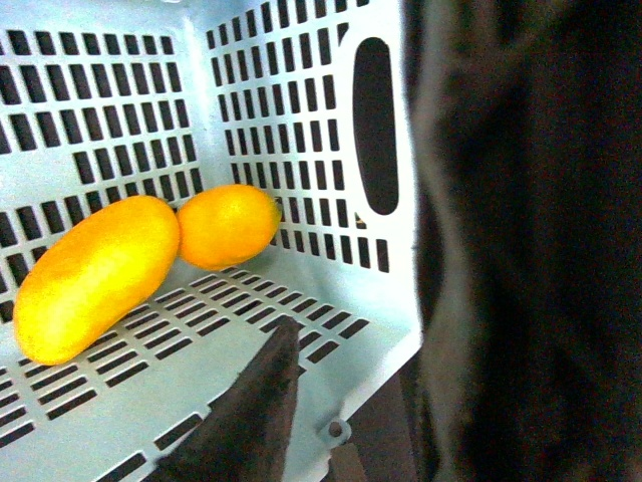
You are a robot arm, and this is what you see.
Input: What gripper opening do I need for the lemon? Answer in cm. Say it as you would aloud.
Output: eight centimetres
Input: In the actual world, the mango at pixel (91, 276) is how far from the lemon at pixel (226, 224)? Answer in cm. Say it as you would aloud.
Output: ten centimetres
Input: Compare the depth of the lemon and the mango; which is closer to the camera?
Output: the mango
